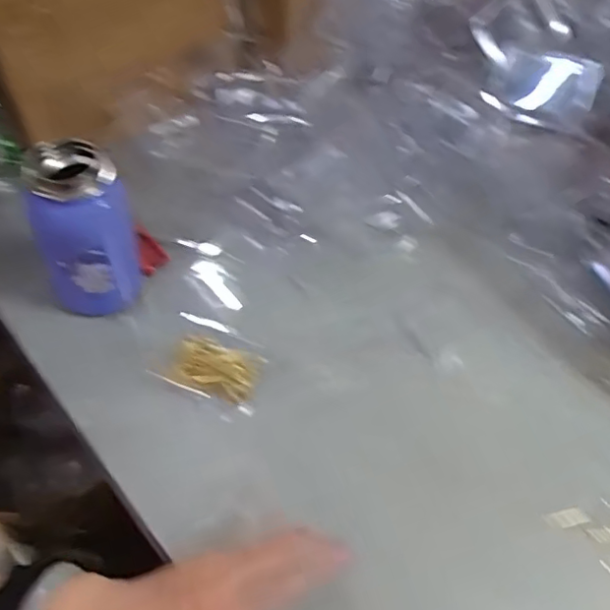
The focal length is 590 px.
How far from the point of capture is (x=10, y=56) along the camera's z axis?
604mm

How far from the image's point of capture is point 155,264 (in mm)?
579

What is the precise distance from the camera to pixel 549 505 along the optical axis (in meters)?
0.45

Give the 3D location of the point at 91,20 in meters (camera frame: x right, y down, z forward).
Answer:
(-0.215, -0.286, 0.597)

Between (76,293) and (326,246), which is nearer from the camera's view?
(76,293)

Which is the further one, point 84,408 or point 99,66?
point 99,66

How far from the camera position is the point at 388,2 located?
65.3 centimetres

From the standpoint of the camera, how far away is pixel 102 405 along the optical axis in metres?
0.49

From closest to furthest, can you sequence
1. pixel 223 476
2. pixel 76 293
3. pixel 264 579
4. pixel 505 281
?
pixel 264 579, pixel 223 476, pixel 76 293, pixel 505 281

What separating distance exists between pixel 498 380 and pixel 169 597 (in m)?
0.32

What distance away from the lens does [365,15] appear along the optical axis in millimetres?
649

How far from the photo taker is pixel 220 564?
367 millimetres

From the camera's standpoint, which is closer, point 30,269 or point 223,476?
point 223,476

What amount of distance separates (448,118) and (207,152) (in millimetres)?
262

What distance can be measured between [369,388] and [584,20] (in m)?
0.50

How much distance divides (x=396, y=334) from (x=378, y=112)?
254mm

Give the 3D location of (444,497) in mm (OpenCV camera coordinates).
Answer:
(105, 145, 447)

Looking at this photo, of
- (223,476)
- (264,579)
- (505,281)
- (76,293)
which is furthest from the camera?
(505,281)

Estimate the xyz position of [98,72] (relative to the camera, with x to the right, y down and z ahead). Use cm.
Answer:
(-22.1, -25.0, 63.7)

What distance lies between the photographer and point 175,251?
0.59m

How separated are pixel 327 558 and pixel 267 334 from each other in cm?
22.8

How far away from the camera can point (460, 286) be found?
23.22 inches

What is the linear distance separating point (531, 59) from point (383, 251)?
332 millimetres
